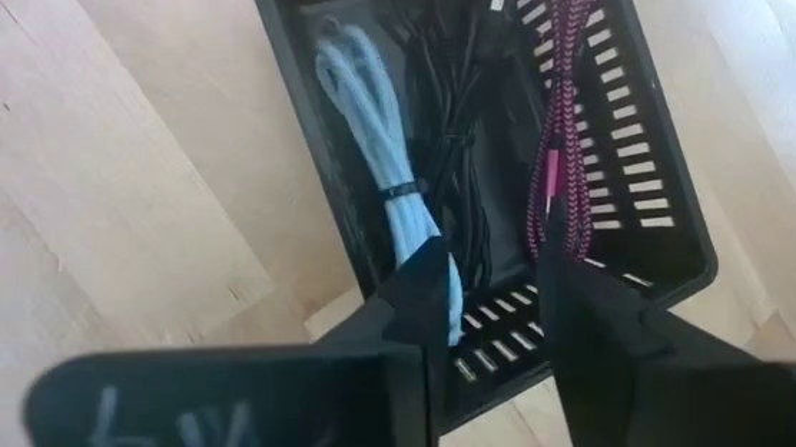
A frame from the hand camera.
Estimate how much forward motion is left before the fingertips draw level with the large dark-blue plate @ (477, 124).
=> not in view
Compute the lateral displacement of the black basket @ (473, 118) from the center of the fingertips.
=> 0.5 cm left
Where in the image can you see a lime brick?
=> can't see any lime brick
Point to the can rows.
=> can't see any can rows
